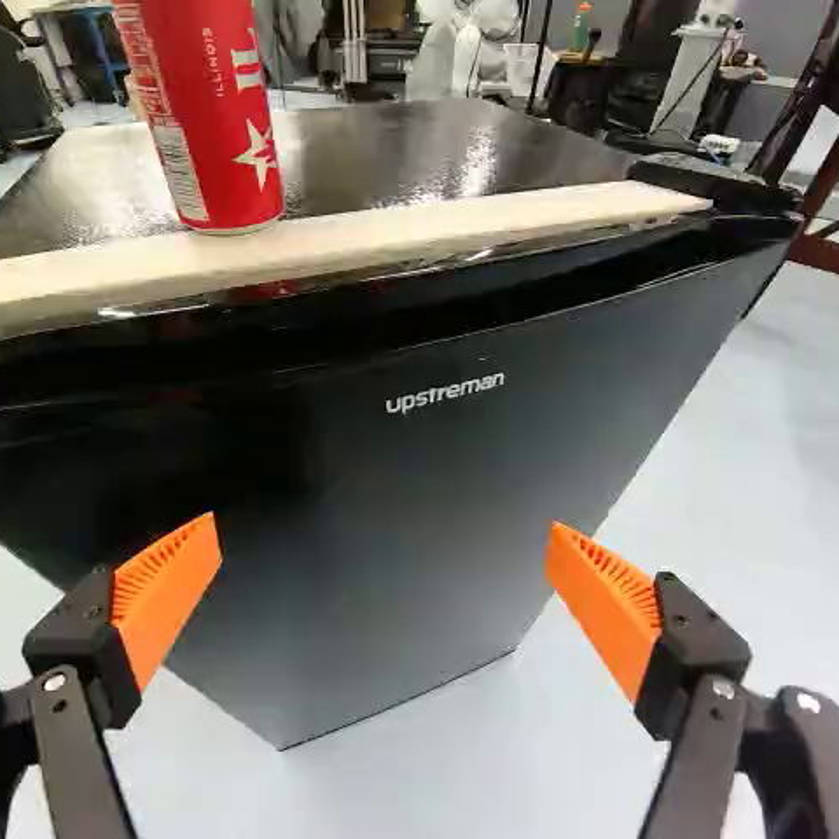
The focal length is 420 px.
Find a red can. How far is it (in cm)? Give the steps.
Pixel: (210, 123)
Endpoints: (146, 121), (268, 99)
Span in pixels = sqrt((268 - 146)**2 + (121 - 99)**2) = 124 px
Real span ~ 5.7 cm
Depth = focal length * real span / span in pixels = 420 * 5.7 / 124 = 19.3 cm
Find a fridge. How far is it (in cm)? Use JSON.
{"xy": [423, 474], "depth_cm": 28.5}
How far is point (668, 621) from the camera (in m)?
0.118
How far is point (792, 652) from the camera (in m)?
0.799
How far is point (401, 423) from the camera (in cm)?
24.2
